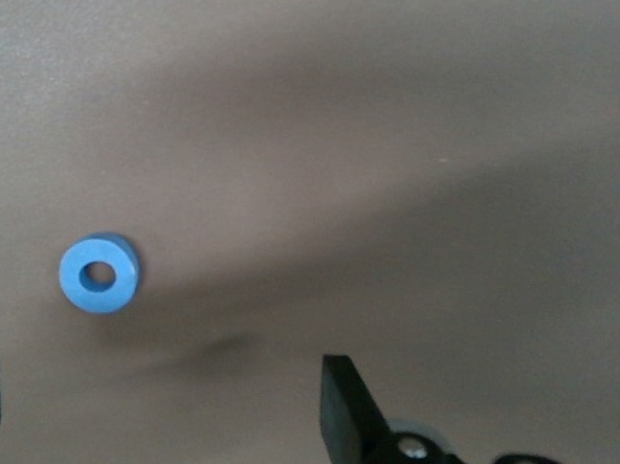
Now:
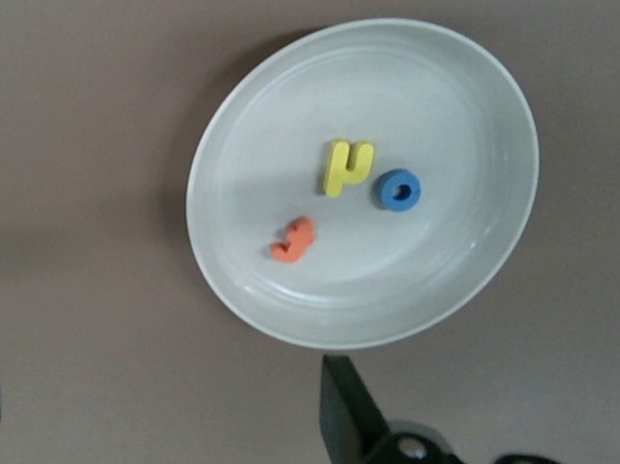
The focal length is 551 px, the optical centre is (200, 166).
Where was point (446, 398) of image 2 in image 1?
out of view
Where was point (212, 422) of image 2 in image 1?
out of view
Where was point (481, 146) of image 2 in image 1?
out of view
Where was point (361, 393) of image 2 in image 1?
on the gripper
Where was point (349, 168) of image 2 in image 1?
out of view
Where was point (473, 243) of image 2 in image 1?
out of view
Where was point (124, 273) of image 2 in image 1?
out of view
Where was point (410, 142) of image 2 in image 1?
out of view
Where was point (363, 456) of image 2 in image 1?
on the gripper
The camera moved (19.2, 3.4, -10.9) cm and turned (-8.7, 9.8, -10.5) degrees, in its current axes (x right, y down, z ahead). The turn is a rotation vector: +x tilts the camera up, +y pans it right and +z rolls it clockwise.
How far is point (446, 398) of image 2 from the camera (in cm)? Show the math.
Match in image 1: out of view, so can't triangulate
Estimated depth ≈ 39.0 cm
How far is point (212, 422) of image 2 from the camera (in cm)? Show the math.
Match in image 1: out of view, so can't triangulate
Estimated depth ≈ 38.2 cm
